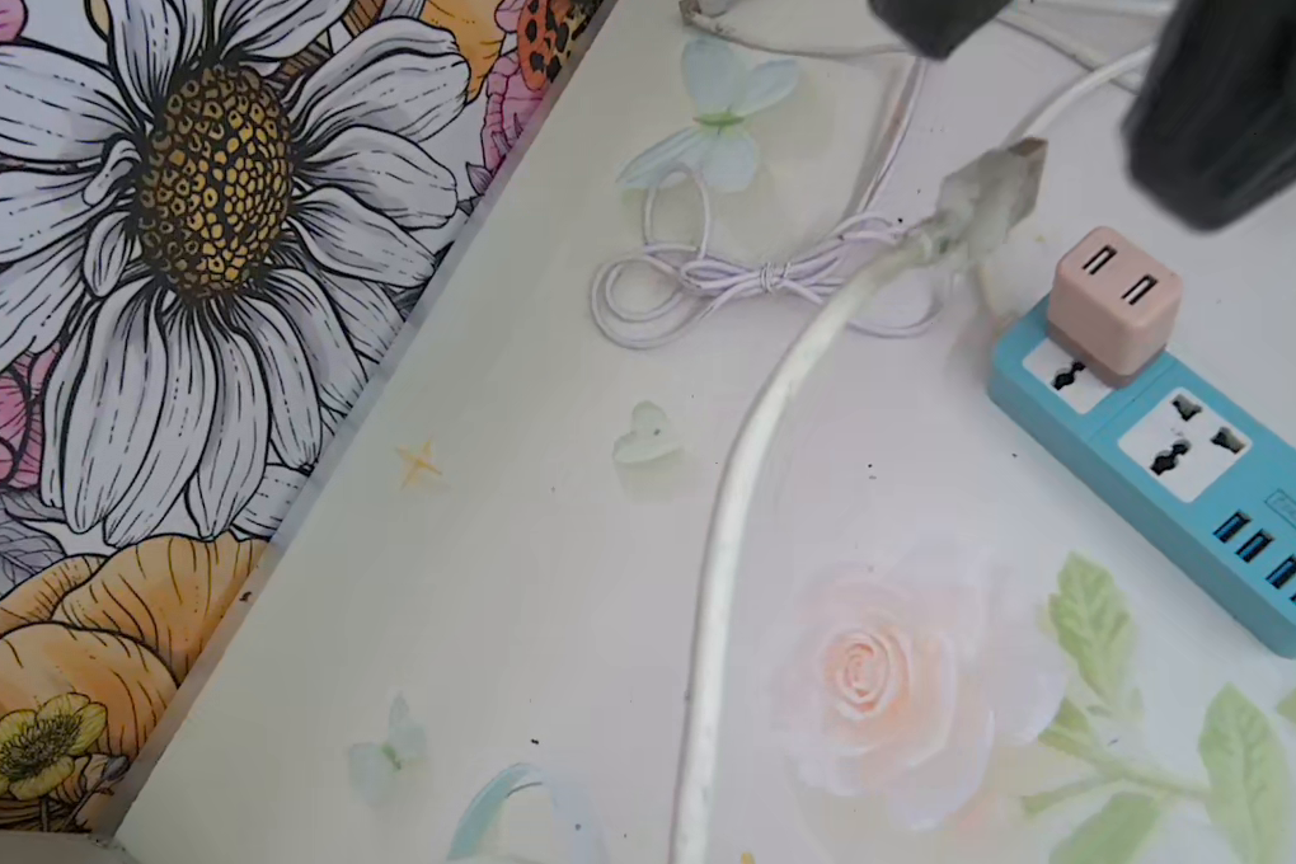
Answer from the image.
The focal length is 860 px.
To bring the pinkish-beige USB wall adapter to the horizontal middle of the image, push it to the left.
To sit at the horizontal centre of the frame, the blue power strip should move left.
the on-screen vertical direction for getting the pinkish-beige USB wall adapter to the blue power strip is down
